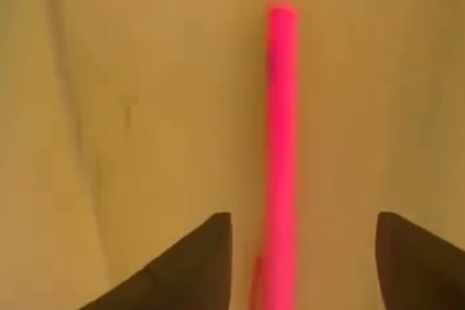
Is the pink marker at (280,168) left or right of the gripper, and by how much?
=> Left by 0.5 centimetres
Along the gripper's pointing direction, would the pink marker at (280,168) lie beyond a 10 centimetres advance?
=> No
